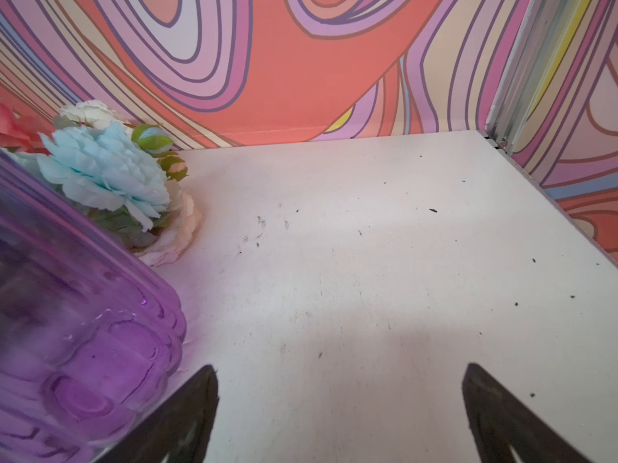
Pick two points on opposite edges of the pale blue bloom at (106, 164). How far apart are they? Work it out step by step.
Real size ~ 5.5 cm
Edges: (89, 206), (123, 127)
Size in the image = sqrt((123 - 89)**2 + (206 - 127)**2) = 86 px
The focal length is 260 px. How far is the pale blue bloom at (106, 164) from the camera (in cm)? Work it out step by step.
Distance = focal length * real size / size in the image = 260 * 5.5 / 86 = 16.6 cm
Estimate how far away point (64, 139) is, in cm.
16.1
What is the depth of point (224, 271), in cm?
22.2
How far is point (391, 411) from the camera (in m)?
0.150
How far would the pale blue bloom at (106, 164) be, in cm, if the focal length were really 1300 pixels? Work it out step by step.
Distance = focal length * real size / size in the image = 1300 * 5.5 / 86 = 83.1 cm
